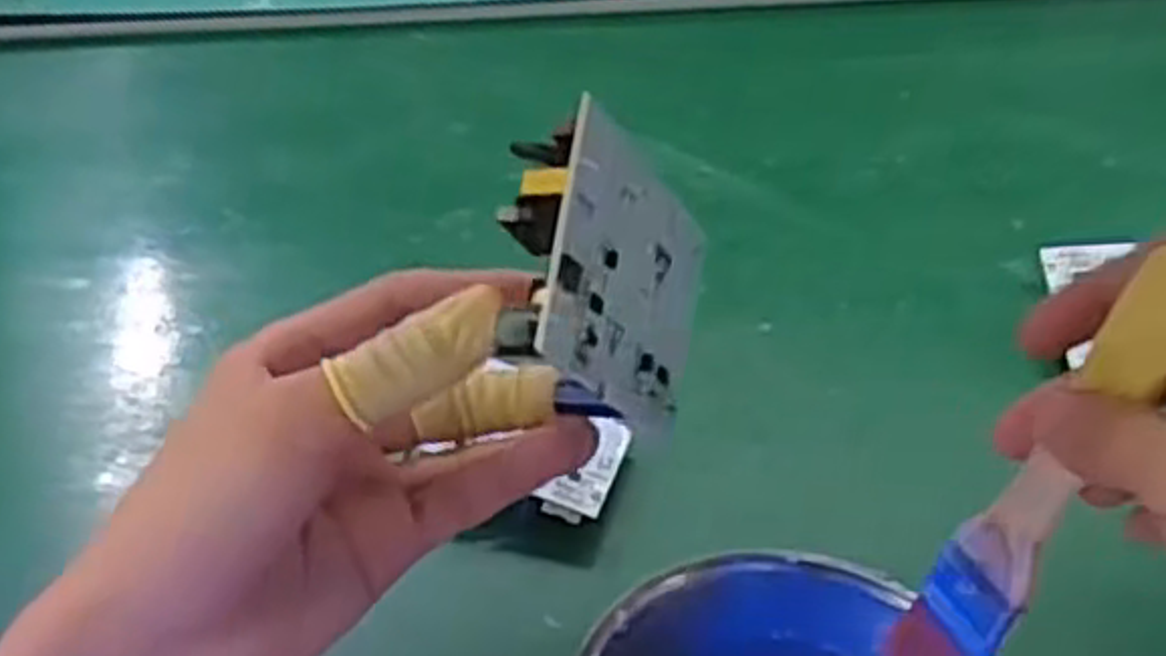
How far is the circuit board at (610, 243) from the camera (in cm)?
33.3
